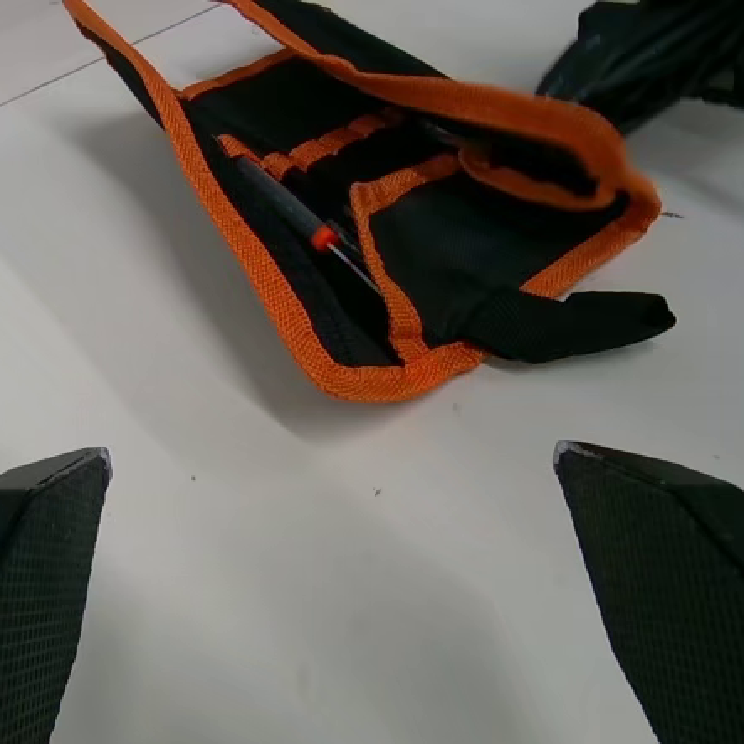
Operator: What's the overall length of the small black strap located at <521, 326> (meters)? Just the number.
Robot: 0.055
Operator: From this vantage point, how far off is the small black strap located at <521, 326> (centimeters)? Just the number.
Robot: 18.2
